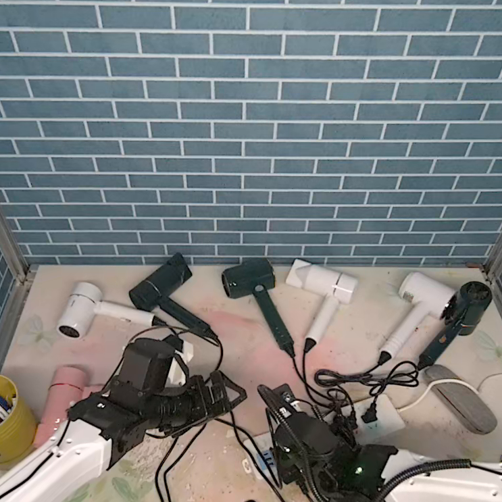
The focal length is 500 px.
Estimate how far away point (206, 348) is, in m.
1.081
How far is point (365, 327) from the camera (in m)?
1.122
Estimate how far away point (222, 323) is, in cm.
112.5
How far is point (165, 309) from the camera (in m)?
1.115
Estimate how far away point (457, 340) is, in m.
1.075
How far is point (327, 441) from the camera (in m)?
0.653
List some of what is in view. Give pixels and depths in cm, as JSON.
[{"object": "dark green dryer angled nozzle", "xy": [155, 292], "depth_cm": 111.4}, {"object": "dark green dryer right corner", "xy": [462, 313], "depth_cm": 106.8}, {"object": "white hair dryer", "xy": [82, 305], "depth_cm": 109.3}]
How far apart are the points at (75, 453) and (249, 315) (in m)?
0.648
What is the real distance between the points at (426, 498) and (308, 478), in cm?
15.3
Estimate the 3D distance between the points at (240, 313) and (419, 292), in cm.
41.0
